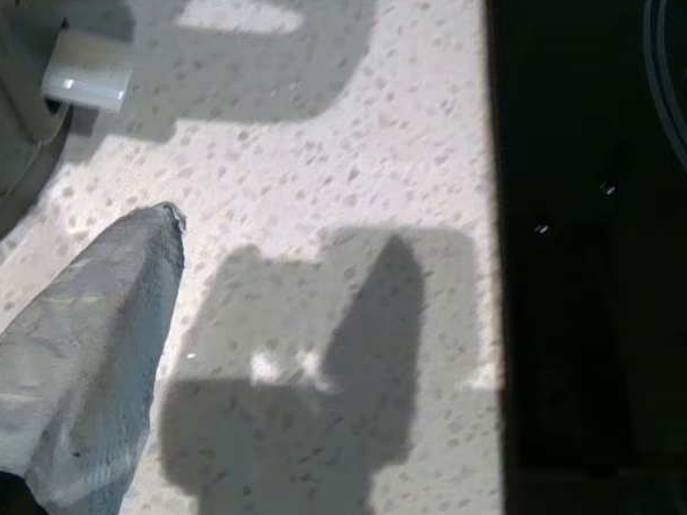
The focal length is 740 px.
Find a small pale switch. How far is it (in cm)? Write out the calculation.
Location: (88, 71)
Edges: (79, 106), (98, 35)
Size in pixels = √((98 − 79)² + (106 − 35)²) = 73 px
Physical size ≈ 1.7 cm
Distance = focal length × physical size ÷ size in pixels = 740 × 1.7 ÷ 73 = 17.2 cm
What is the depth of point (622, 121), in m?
0.26
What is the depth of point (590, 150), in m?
0.26
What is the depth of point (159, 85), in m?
0.23
